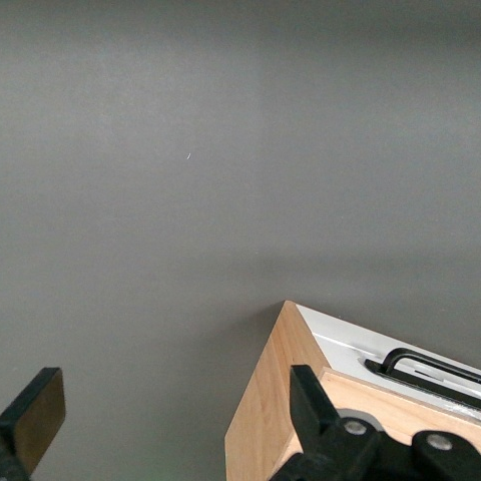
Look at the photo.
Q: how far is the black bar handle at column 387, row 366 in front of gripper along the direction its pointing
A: 0.259 meters
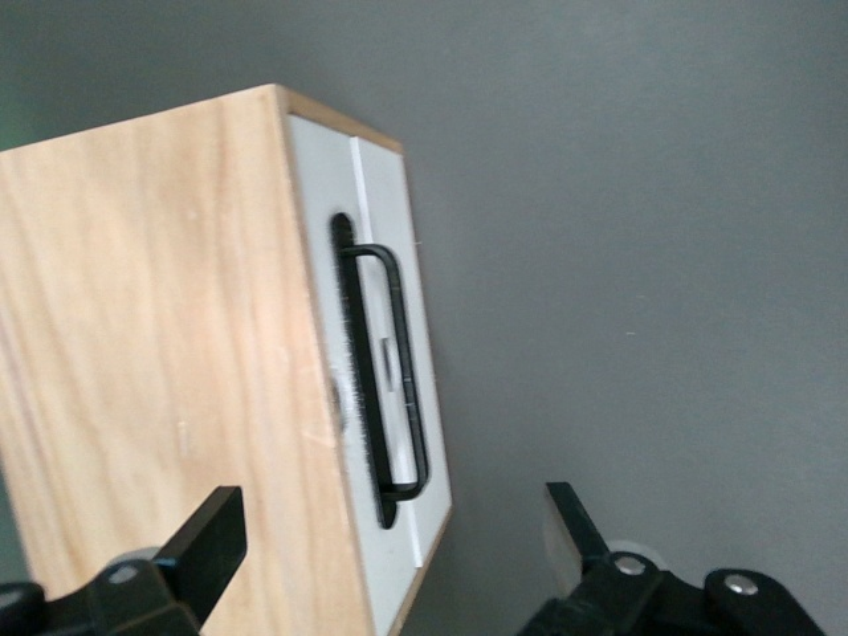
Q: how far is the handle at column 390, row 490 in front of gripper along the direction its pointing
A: 0.166 meters
